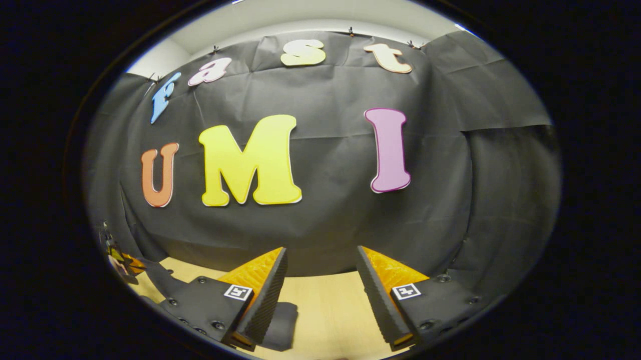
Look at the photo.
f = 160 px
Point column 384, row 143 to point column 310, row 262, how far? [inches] About 20.6 inches.
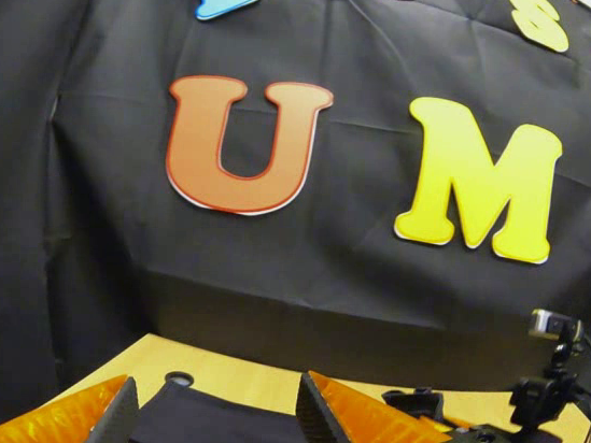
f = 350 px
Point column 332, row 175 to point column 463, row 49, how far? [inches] About 18.8 inches.
